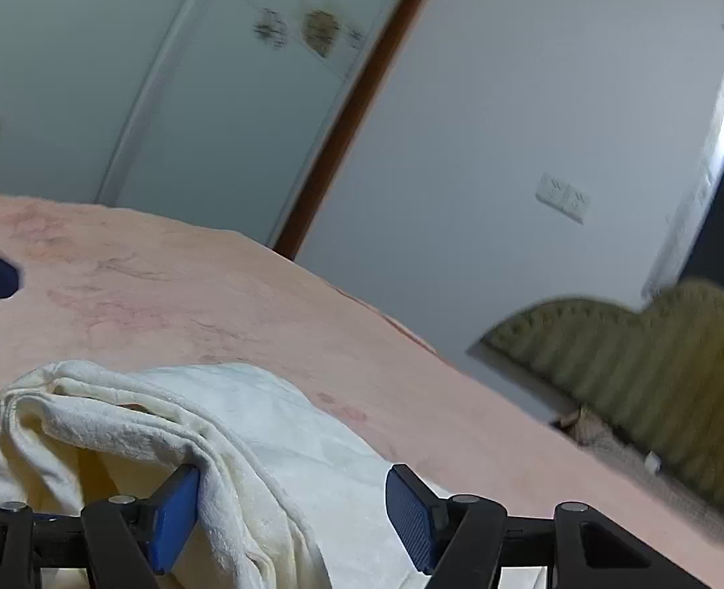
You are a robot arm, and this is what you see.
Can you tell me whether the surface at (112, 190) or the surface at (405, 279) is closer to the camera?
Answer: Looking at the surface at (112, 190) and the surface at (405, 279), what sits nearer the lens is the surface at (112, 190).
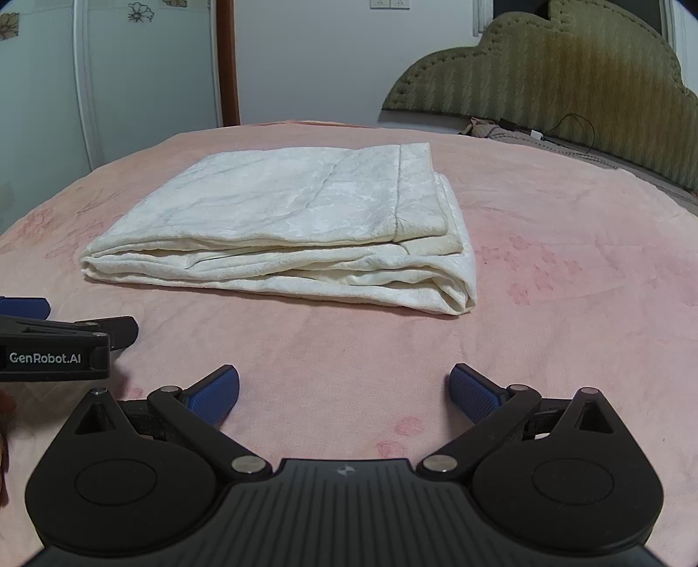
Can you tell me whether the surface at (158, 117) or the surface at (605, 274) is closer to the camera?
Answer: Looking at the surface at (158, 117) and the surface at (605, 274), what sits nearer the lens is the surface at (605, 274).
